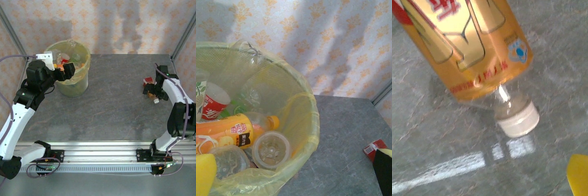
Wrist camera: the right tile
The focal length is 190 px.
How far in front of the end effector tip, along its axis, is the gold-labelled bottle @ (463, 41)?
3.6 centimeters.
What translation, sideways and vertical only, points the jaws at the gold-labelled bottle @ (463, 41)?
Left: 0.7 centimeters, up: 5.3 centimeters.
